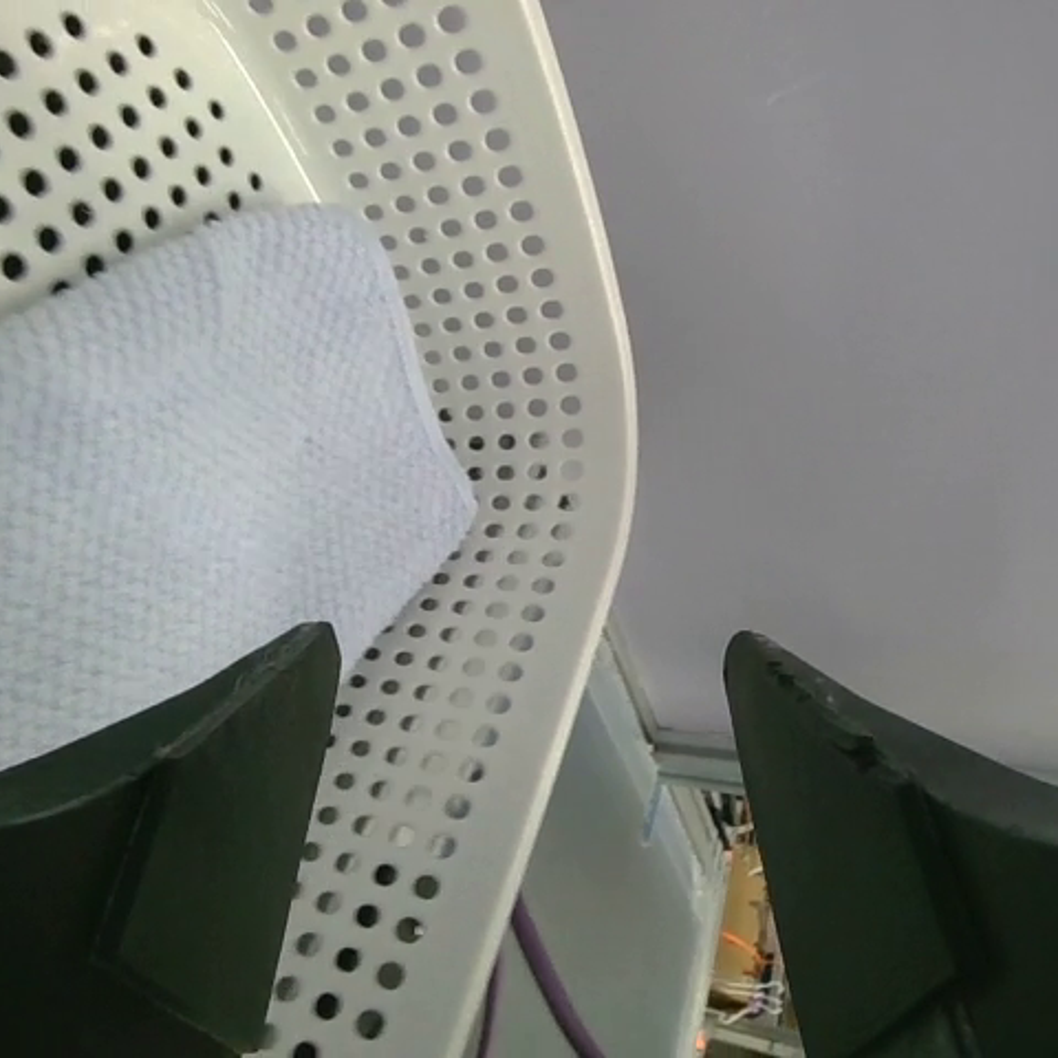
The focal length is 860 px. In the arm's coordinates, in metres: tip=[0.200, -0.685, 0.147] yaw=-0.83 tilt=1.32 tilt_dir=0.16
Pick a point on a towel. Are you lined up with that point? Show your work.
Towel: pixel (188, 461)
Spot straight below the gripper: (64, 631)
Gap right in the picture ≈ 0.031 m
Gap up in the picture ≈ 0.045 m
Picture right, in the arm's axes = (cos(yaw), sin(yaw)) = (cos(-0.83), sin(-0.83)) = (0.675, -0.738)
Picture up, in the arm's axes = (-sin(yaw), cos(yaw)) = (0.738, 0.675)
Move = gap right * picture right + gap up * picture up = 0.031 * (0.675, -0.738) + 0.045 * (0.738, 0.675) = (0.054, 0.007) m
New position = tip + move = (0.200, -0.685) + (0.054, 0.007) = (0.254, -0.678) m
Distance to move = sqrt(0.054^2 + 0.007^2) = 0.054 m
Lined up (within 0.02 m)? 0.054 >= 0.02, so no
